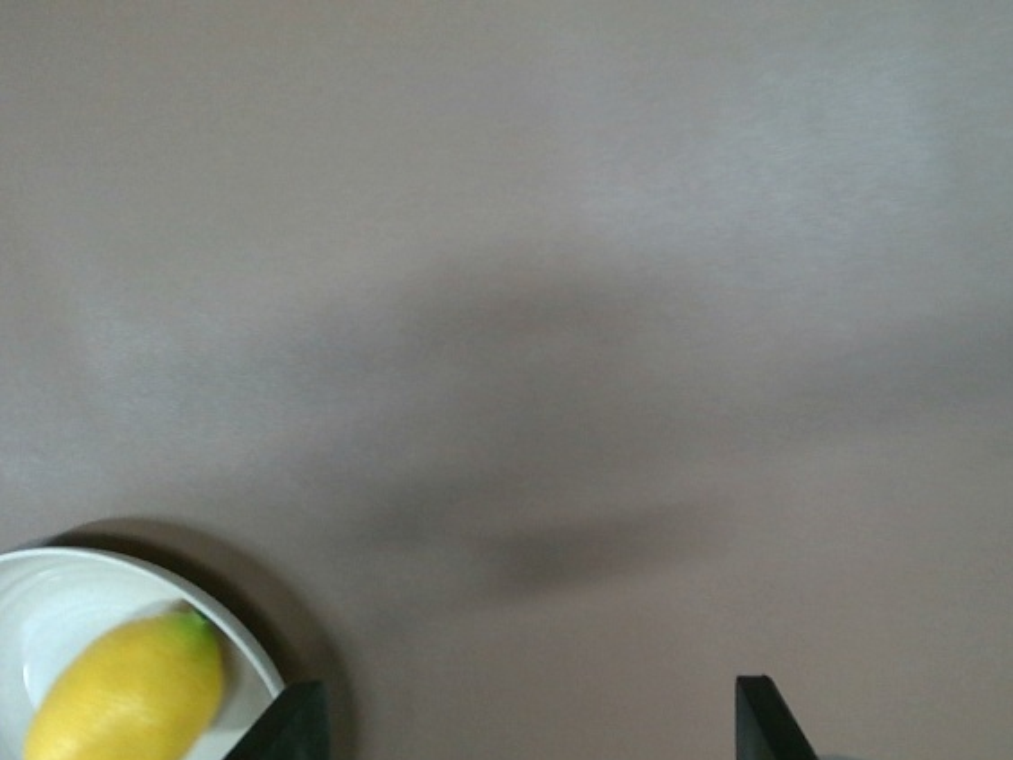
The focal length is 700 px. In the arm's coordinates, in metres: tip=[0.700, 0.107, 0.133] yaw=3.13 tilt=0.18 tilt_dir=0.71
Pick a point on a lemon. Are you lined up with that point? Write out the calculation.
Lemon: at (124, 706)
Going straight down, the gripper lands at: (592, 501)
Error right in the image ~ -0.187 m
Error up in the image ~ -0.076 m
Image right, in the arm's axes = (cos(yaw), sin(yaw)) = (cos(3.13), sin(3.13)) = (-1.000, 0.012)
Image up, in the arm's axes = (-sin(yaw), cos(yaw)) = (-0.012, -1.000)
Move = error right * image right + error up * image up = -0.187 * (-1.000, 0.012) + (-0.076) * (-0.012, -1.000) = (0.188, 0.074) m
Target = tip + move = (0.700, 0.107) + (0.188, 0.074) = (0.888, 0.181) m
Length of the move = sqrt(0.188**2 + 0.074**2) = 0.202 m
Lined up (within 0.02 m)? 0.202 >= 0.02, so no
